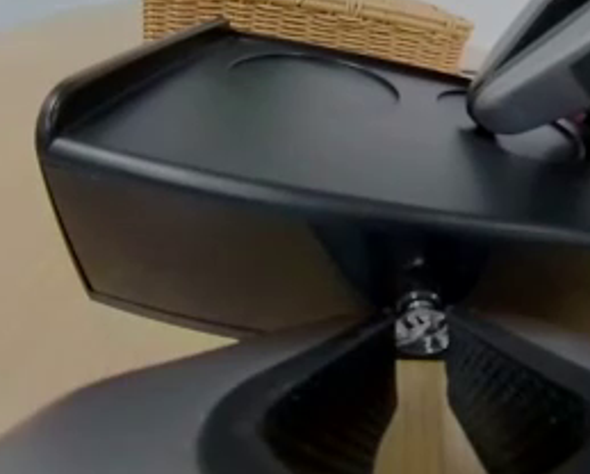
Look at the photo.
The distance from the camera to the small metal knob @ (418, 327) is 10.4 centimetres.
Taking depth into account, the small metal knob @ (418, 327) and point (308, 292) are 3.5 centimetres apart.
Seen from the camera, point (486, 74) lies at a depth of 12.1 centimetres.
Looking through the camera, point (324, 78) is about 15.2 centimetres away.
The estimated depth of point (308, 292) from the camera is 11.1 centimetres.
